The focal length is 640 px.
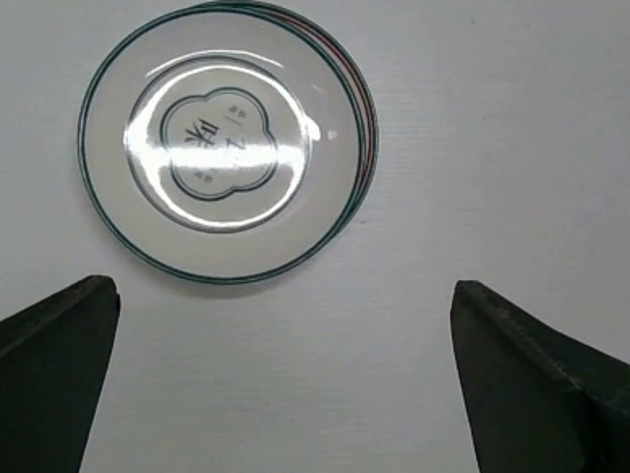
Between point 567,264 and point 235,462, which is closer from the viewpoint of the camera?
point 235,462

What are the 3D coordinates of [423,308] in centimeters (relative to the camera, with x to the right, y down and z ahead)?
(7.3, 4.8, 43.2)

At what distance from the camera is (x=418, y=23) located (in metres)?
0.452

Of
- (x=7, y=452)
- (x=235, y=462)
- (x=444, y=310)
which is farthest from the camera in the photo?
(x=444, y=310)

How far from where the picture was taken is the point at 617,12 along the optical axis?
48.1 centimetres

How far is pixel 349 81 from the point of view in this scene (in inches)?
16.53

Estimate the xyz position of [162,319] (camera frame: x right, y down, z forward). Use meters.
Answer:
(-0.097, 0.053, 0.404)

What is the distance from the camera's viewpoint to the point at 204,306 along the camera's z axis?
1.341ft

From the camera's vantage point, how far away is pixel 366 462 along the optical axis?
1.367ft

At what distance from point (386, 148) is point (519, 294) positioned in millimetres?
137

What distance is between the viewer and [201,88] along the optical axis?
1.343ft

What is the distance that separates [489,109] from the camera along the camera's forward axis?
17.90 inches

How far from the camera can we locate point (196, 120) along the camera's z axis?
0.408 metres

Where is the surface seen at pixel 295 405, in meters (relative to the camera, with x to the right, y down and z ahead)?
(-0.013, 0.109, 0.412)

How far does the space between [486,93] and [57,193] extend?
0.302 metres

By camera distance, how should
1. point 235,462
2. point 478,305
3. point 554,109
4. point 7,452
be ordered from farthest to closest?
point 554,109
point 235,462
point 478,305
point 7,452

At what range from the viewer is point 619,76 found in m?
0.475

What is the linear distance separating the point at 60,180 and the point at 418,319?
0.251m

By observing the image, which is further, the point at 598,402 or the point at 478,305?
the point at 478,305

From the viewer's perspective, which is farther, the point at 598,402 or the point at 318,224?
the point at 318,224

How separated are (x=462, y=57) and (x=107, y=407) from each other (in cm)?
33.7

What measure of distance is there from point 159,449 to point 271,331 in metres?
0.100

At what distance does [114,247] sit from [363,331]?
17.1 centimetres
